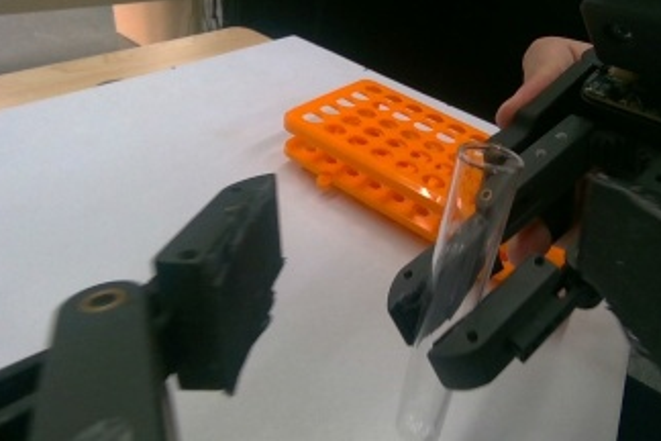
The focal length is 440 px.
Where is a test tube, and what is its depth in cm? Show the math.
Pixel: (488, 166)
Edge pixels: (427, 286), (480, 299)
Size in the image = sqrt((480 - 427)^2 + (299 - 286)^2) = 55 px
Real size: about 1.4 cm
Distance from the camera = focal length * real size / size in the image = 440 * 1.4 / 55 = 11.2 cm
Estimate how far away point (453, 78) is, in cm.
117.3
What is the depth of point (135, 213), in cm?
30.3
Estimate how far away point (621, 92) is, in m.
0.14
